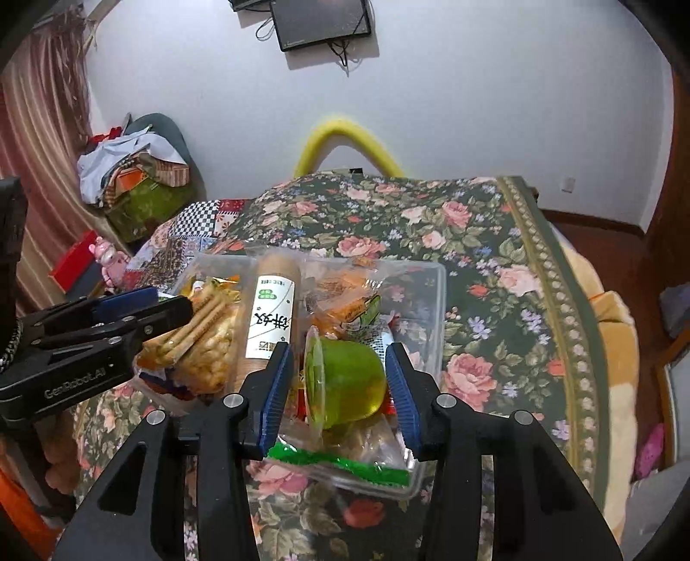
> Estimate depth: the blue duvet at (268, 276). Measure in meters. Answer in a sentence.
No blue duvet in view, so I can't say.
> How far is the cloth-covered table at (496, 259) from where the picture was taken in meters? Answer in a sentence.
The distance from the camera to the cloth-covered table at (496, 259) is 0.292 meters.
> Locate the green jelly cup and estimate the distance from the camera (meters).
(349, 380), 0.123 meters
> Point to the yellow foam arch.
(340, 126)
